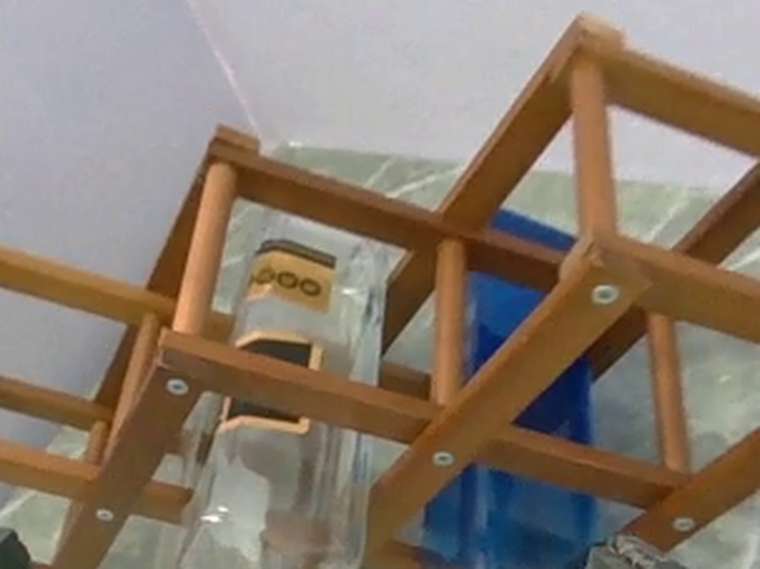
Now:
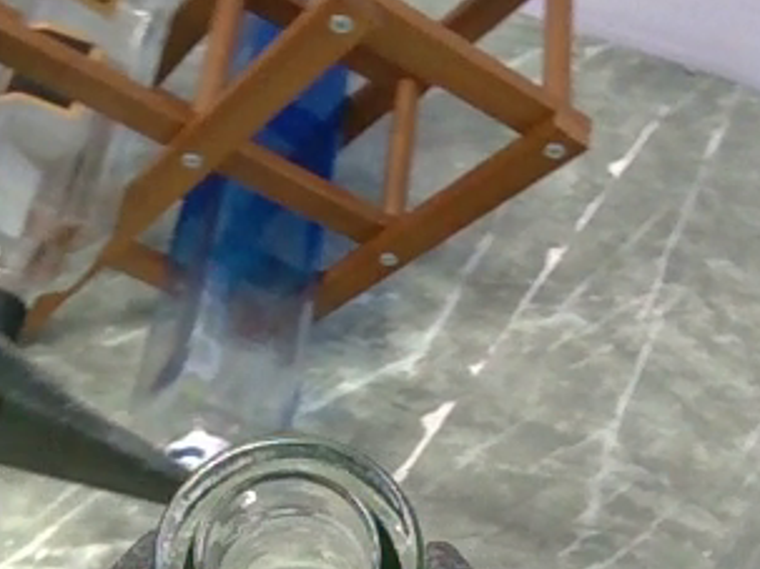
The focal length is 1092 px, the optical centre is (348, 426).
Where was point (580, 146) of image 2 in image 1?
out of view
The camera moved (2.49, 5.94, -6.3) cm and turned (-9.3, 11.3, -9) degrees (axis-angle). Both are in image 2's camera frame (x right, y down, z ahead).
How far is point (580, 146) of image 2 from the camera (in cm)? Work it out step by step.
Same point in image 1: out of view, so can't triangulate
Depth by eye ~ 43.8 cm
